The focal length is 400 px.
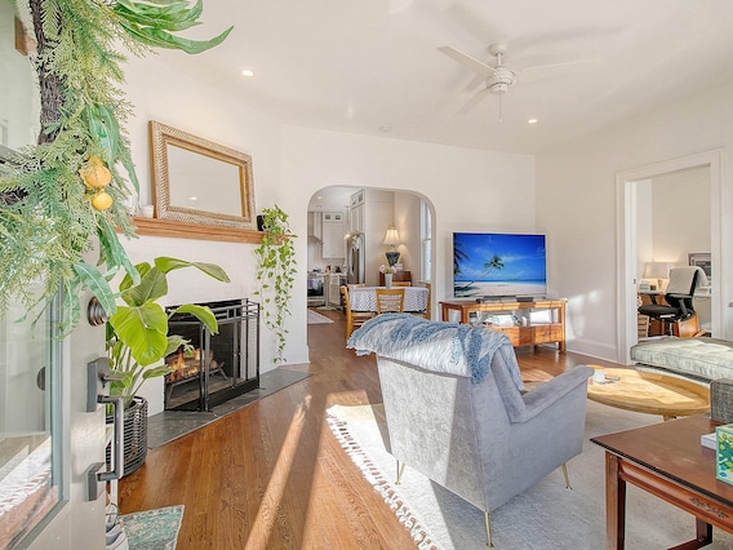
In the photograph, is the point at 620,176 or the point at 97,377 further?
the point at 620,176

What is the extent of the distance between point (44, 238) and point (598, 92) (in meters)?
4.56

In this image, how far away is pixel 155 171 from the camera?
10.5 feet

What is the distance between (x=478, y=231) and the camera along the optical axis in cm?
575

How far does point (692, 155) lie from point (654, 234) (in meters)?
3.81

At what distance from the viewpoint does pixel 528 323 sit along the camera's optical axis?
18.1 feet

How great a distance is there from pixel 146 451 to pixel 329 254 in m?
9.70

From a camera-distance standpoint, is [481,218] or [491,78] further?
[481,218]

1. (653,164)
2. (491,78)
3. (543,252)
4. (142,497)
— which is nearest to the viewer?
(142,497)

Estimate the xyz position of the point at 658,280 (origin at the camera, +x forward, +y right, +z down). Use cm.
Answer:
(670, 488, 10)

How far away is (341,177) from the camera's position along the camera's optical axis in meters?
4.98

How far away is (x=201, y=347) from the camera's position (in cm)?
310

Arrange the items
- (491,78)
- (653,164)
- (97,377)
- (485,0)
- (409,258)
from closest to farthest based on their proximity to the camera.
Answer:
(97,377)
(485,0)
(491,78)
(653,164)
(409,258)

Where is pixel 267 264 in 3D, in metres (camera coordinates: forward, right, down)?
(4.21, -1.03, -0.11)

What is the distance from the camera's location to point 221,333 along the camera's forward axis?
11.6 ft

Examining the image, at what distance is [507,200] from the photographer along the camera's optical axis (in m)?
5.92

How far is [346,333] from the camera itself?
6573mm

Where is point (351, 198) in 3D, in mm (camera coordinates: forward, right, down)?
(11011, -400, -2094)

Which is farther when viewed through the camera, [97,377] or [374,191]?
[374,191]

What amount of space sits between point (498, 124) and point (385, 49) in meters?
2.11

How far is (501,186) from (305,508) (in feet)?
16.9

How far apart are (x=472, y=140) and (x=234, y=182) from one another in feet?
10.3

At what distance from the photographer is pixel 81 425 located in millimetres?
730
